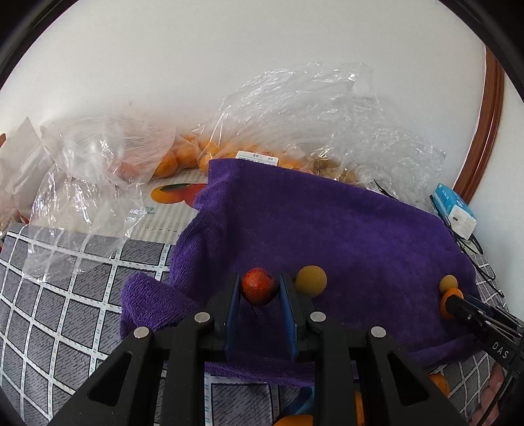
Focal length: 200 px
how wide the small red fruit at column 259, row 287 is in metres? Roughly is fine. Digits only.
=> 0.02
From the camera's point of view, which is nearer: the dull yellow-brown round fruit at column 311, row 280 or the purple towel?
=> dull yellow-brown round fruit
Give me the depth of the small red fruit at column 259, row 287. I need it in metres. Roughly is fine. Digits only.
=> 0.11
how far between the purple towel at column 384, row 255 and the dull yellow-brown round fruit at column 311, row 280
I need it in metres. Roughly is fine. Digits only.
=> 0.12
